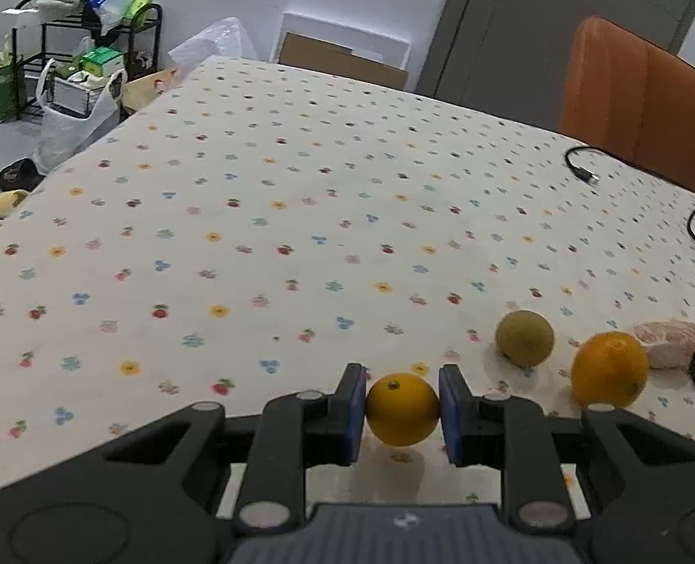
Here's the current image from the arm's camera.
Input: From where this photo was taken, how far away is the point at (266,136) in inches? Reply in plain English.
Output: From the lens, the point at (266,136) is about 13.0 in away.
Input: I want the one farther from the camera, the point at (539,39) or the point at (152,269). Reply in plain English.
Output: Given the point at (539,39) and the point at (152,269), the farther one from the lens is the point at (539,39).
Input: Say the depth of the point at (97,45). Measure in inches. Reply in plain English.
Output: The distance from the camera to the point at (97,45) is 56.2 in.
